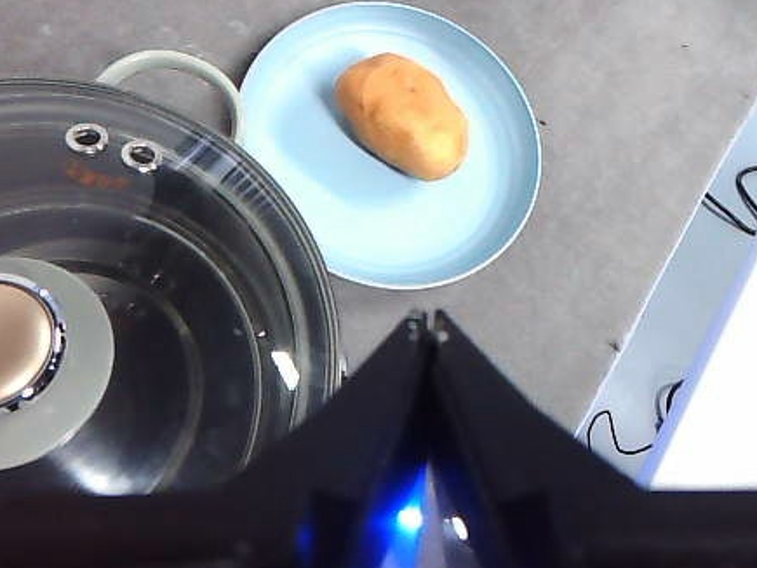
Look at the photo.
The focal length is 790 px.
> What's the span of the potato along its longest direction? Roughly is fine.
9 cm
> Straight-line distance, the potato at <397, 105> to the lid at <94, 298>? Roughly is fine.
24 cm
> Depth-wise, which is further back, the lid at <94, 298> or the plate?
The plate
> To grasp the potato, what opening width is needed? Roughly is fine.
6 cm
